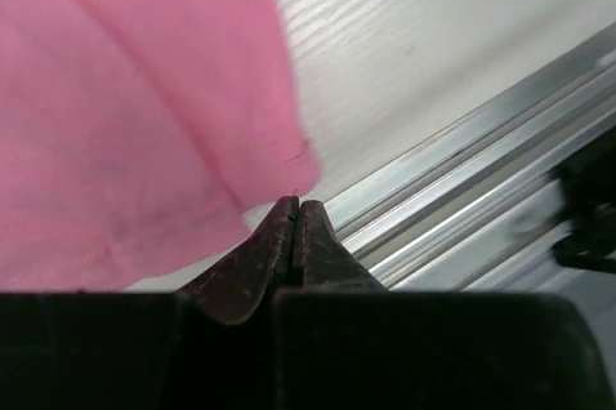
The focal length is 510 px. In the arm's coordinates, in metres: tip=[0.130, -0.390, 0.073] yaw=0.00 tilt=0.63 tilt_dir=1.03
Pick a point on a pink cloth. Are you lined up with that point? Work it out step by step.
Pink cloth: at (106, 111)
Going straight down, the gripper lands at: (254, 149)
Offset right in the image ≈ -0.052 m
Offset up in the image ≈ 0.020 m
Image right, in the arm's axes = (cos(yaw), sin(yaw)) = (cos(0.00), sin(0.00)) = (1.000, 0.000)
Image up, in the arm's axes = (-sin(yaw), cos(yaw)) = (0.000, 1.000)
Move = offset right × image right + offset up × image up = -0.052 × (1.000, 0.000) + 0.020 × (0.000, 1.000) = (-0.052, 0.020) m
Target = tip + move = (0.130, -0.390) + (-0.052, 0.020) = (0.078, -0.370) m
Length of the move = √((-0.052)² + 0.020²) = 0.056 m
Lined up (within 0.02 m)? 0.056 ≥ 0.02, so no
